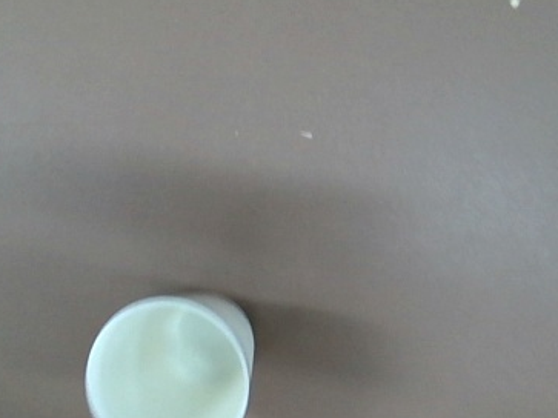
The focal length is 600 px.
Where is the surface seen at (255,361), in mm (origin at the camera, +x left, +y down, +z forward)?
(13, 87, 332)

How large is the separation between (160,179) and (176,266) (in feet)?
0.165

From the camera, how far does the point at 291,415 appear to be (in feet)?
1.079

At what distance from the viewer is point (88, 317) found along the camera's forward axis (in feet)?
1.136

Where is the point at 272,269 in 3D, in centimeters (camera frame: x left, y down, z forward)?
(0.3, 3.4, 33.1)

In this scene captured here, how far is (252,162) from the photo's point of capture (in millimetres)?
333

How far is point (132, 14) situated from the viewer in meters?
0.343

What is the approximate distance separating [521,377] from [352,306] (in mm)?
98

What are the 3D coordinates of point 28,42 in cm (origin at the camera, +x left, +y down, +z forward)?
(14.5, -9.6, 35.1)

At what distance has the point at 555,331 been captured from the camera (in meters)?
0.310

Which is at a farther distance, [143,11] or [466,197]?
[143,11]

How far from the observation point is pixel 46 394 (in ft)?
1.147

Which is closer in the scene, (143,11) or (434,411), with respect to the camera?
(434,411)

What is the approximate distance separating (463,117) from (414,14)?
2.35 inches

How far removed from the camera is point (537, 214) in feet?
1.022

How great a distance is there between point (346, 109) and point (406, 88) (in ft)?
0.109

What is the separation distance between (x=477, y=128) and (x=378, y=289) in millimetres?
99

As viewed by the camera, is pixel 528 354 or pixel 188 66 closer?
pixel 528 354

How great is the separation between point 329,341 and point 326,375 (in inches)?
0.76

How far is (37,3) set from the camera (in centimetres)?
35.1

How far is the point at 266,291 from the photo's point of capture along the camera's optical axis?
331mm
